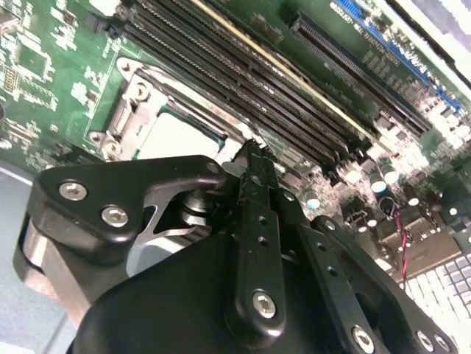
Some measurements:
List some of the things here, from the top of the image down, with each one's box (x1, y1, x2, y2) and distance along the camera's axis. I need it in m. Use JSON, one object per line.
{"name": "green motherboard", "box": [0, 0, 471, 214], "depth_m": 0.164}
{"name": "red and black wire", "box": [393, 210, 411, 288], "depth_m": 0.173}

